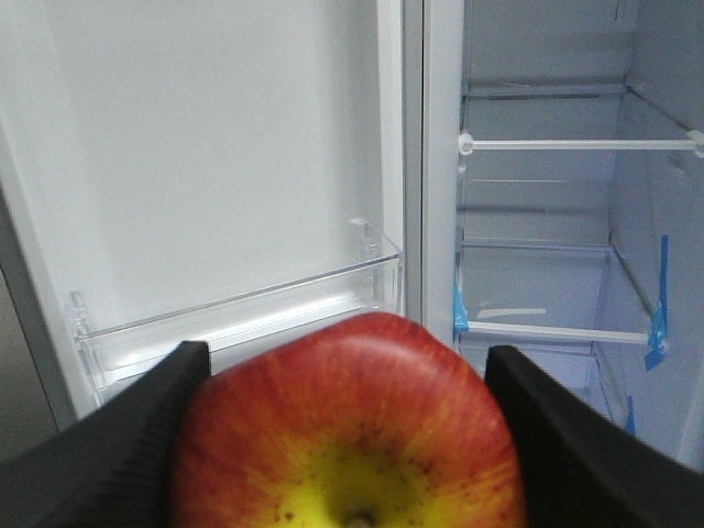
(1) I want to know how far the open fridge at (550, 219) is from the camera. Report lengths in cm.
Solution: 105.6cm
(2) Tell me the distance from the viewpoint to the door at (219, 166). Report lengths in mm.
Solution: 452mm
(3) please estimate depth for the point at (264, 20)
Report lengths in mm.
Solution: 420mm
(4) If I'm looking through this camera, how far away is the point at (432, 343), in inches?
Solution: 3.7in
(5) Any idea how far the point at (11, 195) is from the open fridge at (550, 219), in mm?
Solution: 926mm
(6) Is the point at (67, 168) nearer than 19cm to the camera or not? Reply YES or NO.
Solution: NO
